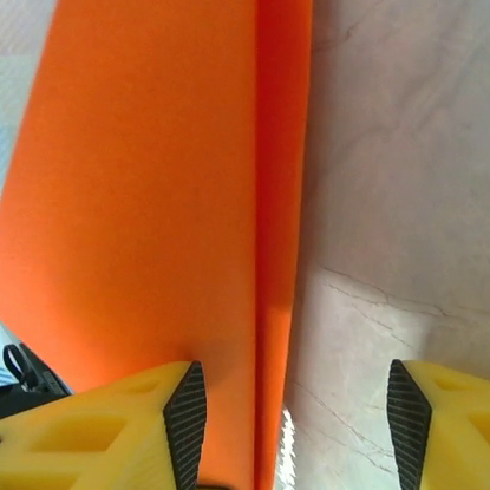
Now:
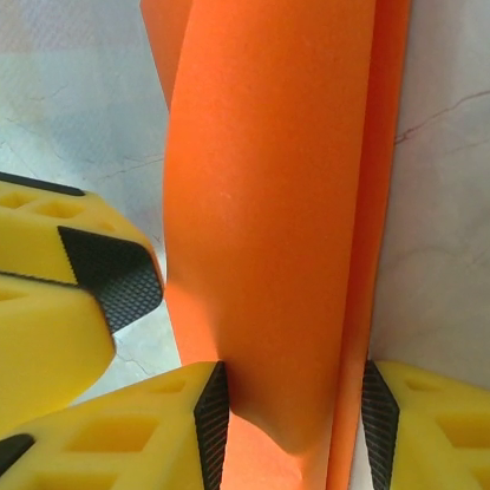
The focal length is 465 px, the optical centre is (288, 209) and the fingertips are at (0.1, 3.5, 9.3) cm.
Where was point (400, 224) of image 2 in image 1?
[348, 114]
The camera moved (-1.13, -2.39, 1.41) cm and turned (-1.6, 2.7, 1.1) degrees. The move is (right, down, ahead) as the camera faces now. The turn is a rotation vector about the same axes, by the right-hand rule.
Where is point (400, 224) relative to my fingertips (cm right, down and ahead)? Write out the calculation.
Match in image 1: (348, 114)
Lens distortion: small
Without the rotation = (348, 114) rotated by (1.6, -2.7, -1.1) degrees = (324, 100)
Disparity in y = 100 - 224 = -124 px
Pixels from centre = 100 - 209 = -109 px
Depth = (focal length * move down - pixels from centre * move ahead) / disparity = (465 * (-2.39) - (-109) * 1.41) / (-124) = (-1111.35 - (-153.69)) / (-124) = -957.66 / (-124) = 7.7 cm
Right of the camera = (x - centre x) * depth / focal length = (400 - 288) * 7.7 / 465 = 1.9 cm
Down from the camera = (y - centre y) * depth / focal length = (224 - 209) * 7.7 / 465 = 0.2 cm
From the fingertips = (right, down, depth) - fingertips = (1.9, 0.2, 7.7) - (0.1, 3.5, 9.3) = (1.8, -3.3, -1.6) cm
Would the fingertips close on that exact spot? no
